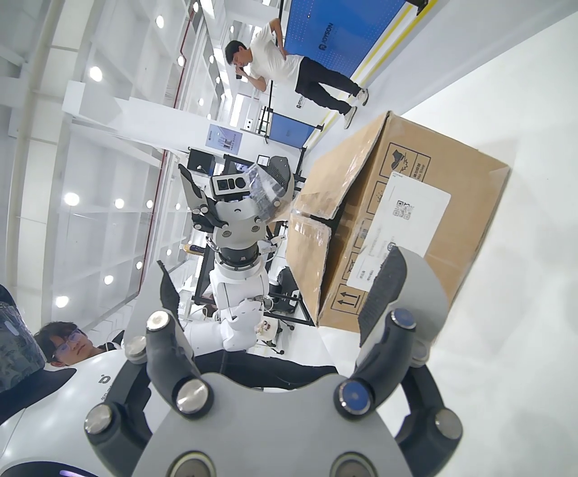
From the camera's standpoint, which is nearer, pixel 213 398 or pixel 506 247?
pixel 213 398

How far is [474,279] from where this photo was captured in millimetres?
249

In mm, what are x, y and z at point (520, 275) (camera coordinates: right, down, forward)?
(231, 41, 201)

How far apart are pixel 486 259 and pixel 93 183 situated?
17.058ft

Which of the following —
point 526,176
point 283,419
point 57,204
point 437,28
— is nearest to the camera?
point 283,419

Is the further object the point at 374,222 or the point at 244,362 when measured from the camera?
the point at 244,362

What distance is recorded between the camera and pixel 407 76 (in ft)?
5.307

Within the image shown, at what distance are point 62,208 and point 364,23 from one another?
4.768 metres

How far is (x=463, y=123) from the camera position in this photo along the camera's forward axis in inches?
12.36

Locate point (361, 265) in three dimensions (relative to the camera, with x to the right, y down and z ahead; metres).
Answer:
(0.085, 0.037, 0.251)

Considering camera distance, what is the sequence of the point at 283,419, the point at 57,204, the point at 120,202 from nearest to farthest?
the point at 283,419
the point at 57,204
the point at 120,202

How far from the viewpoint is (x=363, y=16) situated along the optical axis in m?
1.872

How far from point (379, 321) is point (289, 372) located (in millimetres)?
1149

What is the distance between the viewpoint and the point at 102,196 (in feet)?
13.023

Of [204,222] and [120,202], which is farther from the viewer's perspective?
[120,202]

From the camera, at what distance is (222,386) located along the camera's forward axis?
0.060 meters

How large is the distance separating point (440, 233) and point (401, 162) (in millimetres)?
96

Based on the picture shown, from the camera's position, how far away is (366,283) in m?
0.256

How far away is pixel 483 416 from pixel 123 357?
0.603 m

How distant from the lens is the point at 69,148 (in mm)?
3322

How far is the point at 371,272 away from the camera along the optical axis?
0.253 metres

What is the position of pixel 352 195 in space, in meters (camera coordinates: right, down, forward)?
(0.078, -0.045, 0.258)

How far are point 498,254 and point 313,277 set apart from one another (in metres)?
0.213
